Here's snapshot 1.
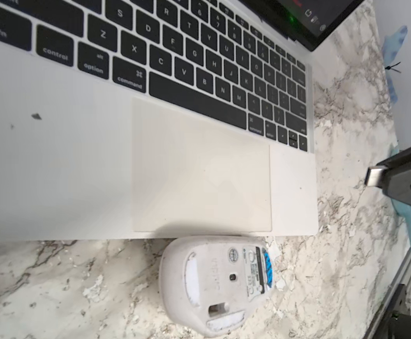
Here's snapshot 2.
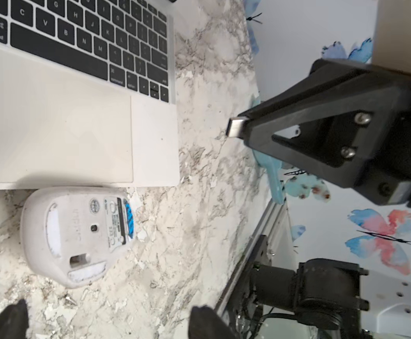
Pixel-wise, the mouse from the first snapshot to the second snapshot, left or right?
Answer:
left
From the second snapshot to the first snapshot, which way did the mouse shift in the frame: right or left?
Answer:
right
